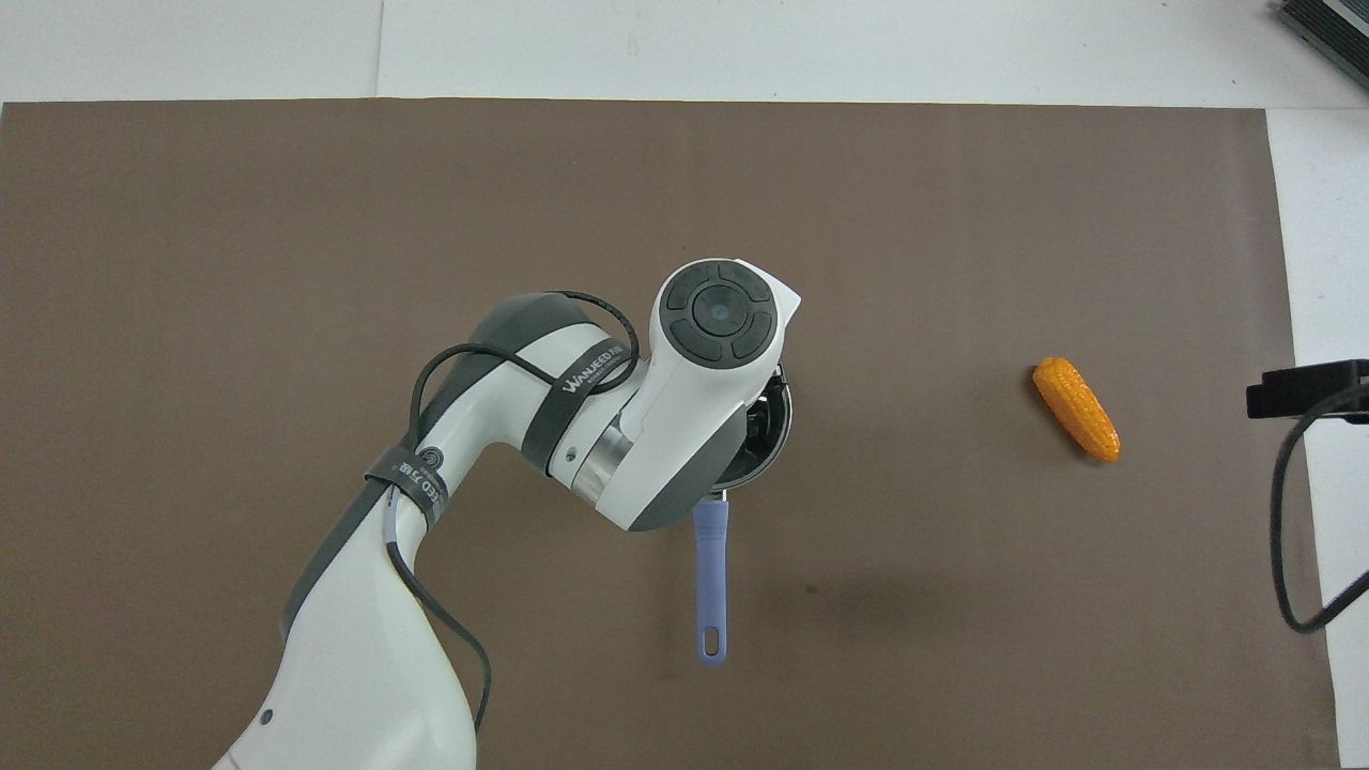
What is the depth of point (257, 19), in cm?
94.5
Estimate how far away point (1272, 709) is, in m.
0.835
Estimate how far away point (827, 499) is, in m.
0.861
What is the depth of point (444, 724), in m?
0.356
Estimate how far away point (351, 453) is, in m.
0.857
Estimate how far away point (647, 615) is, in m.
0.849
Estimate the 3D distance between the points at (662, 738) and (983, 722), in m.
0.363
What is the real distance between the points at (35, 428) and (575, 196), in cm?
69.0
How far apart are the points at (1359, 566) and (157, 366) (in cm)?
143.6
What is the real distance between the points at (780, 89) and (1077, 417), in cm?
54.1
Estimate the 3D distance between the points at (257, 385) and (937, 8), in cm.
98.0
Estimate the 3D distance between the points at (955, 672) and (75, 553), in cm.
102.2
